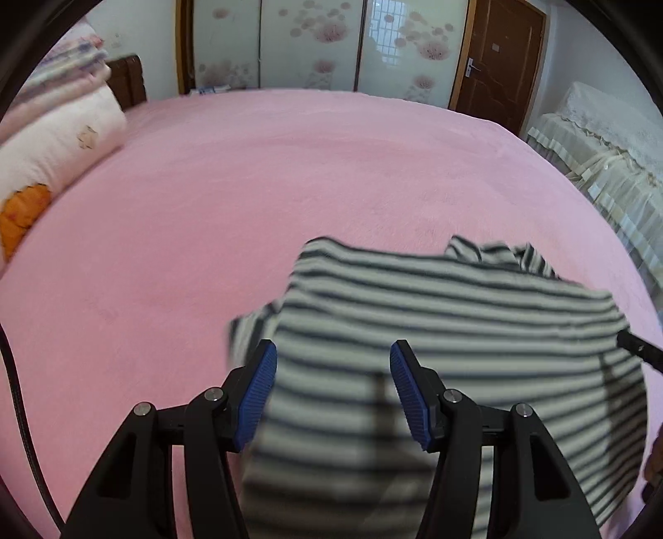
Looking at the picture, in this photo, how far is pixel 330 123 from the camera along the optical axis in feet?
1.70

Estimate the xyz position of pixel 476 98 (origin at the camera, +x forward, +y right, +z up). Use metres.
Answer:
(1.719, 1.455, 1.797)

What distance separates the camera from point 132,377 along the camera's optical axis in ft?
0.44

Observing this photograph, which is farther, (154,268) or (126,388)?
(154,268)

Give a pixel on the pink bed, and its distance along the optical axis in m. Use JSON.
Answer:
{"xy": [249, 187], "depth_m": 0.295}

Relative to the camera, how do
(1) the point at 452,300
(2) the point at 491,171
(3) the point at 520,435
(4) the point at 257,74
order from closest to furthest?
(3) the point at 520,435 < (1) the point at 452,300 < (2) the point at 491,171 < (4) the point at 257,74

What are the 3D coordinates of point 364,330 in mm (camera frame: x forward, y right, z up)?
(165, 23, -33)

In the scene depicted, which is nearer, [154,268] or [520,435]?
[520,435]

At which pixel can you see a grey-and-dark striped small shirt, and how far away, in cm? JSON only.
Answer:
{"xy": [439, 332], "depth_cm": 17.0}

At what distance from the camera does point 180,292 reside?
188mm

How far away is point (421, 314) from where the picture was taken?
7.06 inches

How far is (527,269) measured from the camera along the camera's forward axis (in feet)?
0.71

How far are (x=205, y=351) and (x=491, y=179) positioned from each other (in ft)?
1.72

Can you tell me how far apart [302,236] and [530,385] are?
24.1 cm

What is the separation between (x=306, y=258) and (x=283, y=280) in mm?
26

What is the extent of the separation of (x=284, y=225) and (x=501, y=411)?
232 millimetres

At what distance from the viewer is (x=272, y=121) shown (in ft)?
1.71

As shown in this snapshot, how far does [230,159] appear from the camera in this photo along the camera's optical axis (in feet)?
1.17

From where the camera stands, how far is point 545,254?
0.829ft
